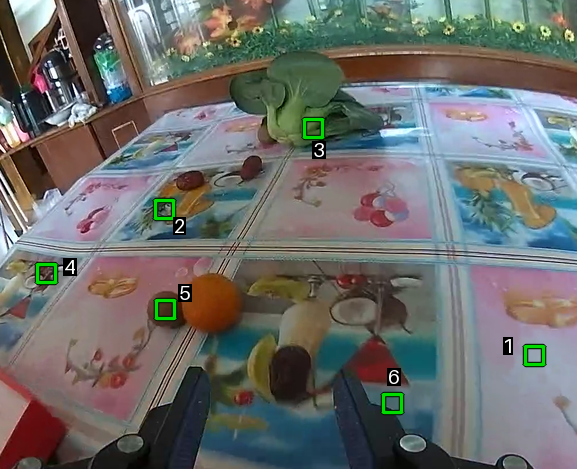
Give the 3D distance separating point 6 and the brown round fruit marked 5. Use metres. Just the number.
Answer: 0.129
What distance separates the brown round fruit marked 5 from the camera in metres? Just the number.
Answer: 0.186
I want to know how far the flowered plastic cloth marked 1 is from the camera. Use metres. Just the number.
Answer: 0.134
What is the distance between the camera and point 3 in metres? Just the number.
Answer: 0.356
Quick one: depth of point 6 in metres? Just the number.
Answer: 0.134
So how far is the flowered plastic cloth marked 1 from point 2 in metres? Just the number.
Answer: 0.307
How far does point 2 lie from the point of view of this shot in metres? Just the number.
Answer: 0.316
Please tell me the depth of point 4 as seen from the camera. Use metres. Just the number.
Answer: 0.274
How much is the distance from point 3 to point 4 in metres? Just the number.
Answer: 0.298
